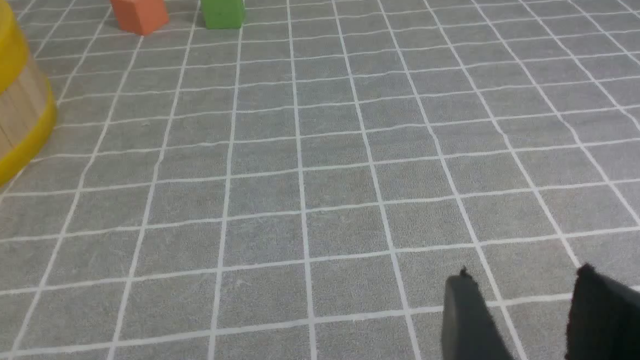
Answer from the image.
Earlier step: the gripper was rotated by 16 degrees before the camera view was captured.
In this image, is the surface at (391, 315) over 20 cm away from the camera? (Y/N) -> Y
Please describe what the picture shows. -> The picture shows a grey surface with white grid lines, an orange block-like object and a green one at the top edge, part of a yellow and tan rounded object at the left, and dark gripper fingers at the lower right.
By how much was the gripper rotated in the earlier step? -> The gripper was rotated by 16 degrees.
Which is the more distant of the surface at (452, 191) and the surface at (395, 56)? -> The surface at (395, 56)
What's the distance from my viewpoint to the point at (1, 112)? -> 33.5 cm
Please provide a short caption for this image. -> A robotic gripper is positioned above a grey surface patterned with a white grid.
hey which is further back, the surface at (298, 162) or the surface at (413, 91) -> The surface at (413, 91)
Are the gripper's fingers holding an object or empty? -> Empty
